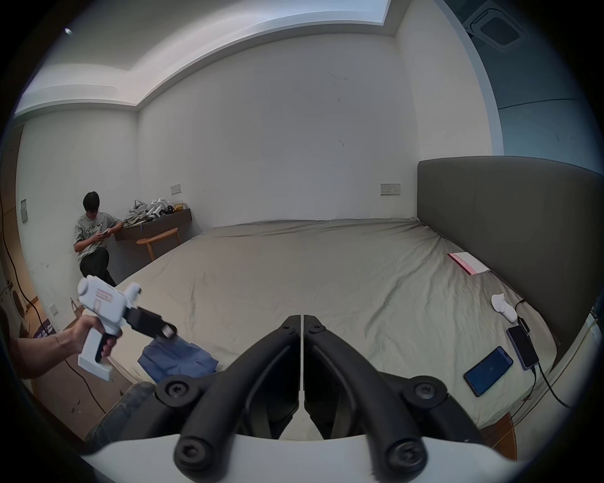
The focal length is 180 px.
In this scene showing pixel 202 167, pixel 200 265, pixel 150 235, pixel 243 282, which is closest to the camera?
pixel 243 282

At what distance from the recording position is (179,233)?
169.8 centimetres

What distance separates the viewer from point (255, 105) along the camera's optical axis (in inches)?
48.70

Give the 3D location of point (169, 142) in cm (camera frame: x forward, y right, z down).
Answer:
(145.1, -149.7, -112.0)

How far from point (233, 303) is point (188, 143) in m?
1.79

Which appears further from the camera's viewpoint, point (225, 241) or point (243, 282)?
point (225, 241)

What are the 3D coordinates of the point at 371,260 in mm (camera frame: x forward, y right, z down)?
(763, 316, 83)

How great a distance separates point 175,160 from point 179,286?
63.86 inches

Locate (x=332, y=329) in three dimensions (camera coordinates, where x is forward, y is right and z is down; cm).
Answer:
(42.9, 7.9, 23.1)

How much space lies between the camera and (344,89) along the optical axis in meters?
1.09

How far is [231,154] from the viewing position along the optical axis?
142.9 cm

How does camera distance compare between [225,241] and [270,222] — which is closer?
[225,241]

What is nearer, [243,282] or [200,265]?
[243,282]

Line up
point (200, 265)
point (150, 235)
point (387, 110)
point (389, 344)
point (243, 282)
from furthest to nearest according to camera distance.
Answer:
point (150, 235) > point (387, 110) > point (200, 265) > point (243, 282) > point (389, 344)

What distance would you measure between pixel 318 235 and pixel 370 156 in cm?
78.8

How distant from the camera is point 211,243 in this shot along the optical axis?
48.12 inches

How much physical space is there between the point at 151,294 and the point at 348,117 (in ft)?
5.68

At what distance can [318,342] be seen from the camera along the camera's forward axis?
77 mm

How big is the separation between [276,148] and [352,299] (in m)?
1.32

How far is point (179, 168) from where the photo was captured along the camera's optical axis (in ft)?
5.07

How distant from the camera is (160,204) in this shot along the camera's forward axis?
1380 millimetres

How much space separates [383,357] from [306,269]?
481 millimetres

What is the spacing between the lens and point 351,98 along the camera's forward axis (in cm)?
111.2
